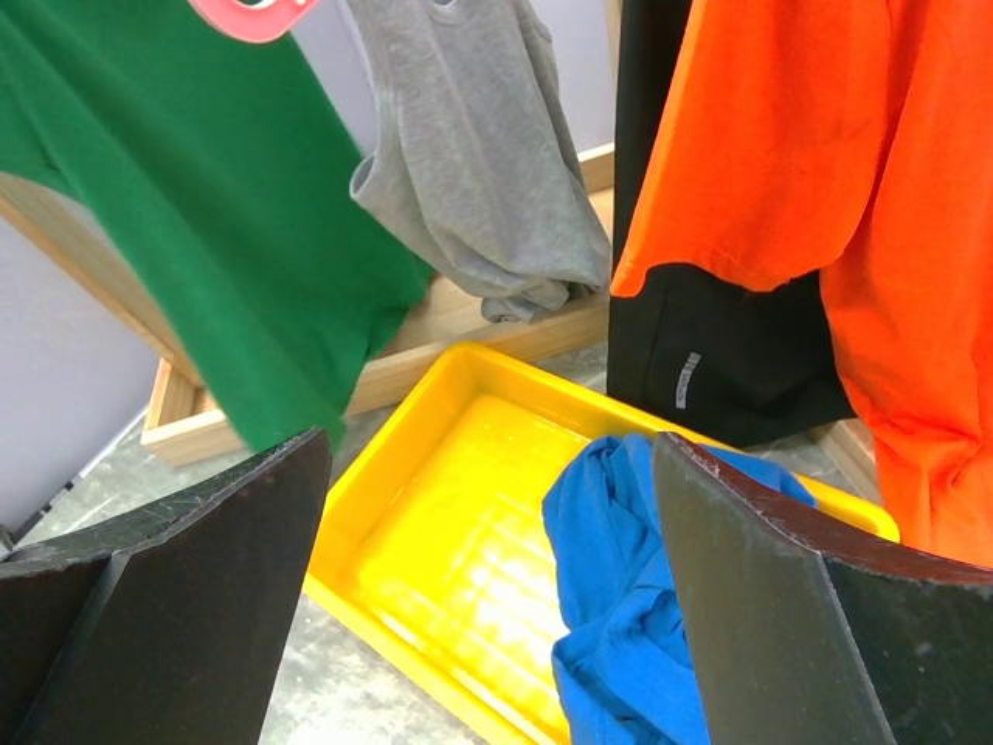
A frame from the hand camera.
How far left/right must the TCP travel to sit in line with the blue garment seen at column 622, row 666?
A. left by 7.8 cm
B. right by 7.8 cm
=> B
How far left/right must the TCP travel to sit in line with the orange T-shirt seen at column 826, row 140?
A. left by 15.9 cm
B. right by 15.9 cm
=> B
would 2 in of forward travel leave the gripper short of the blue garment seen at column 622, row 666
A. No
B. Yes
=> A
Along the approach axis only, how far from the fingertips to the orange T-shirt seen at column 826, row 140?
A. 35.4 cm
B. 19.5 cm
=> B
